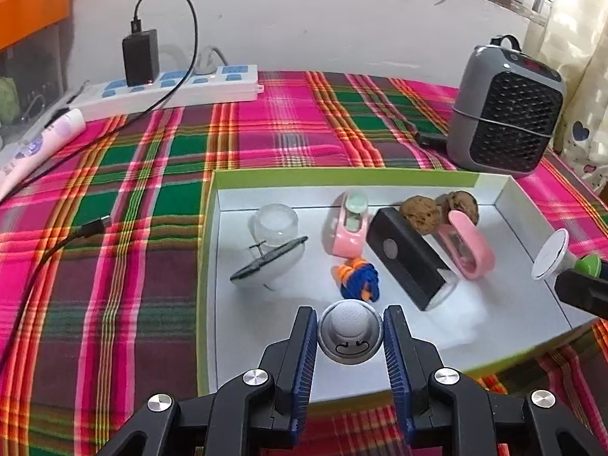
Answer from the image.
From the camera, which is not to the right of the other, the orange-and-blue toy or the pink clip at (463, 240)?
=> The orange-and-blue toy
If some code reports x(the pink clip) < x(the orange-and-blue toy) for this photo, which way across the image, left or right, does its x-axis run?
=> Left
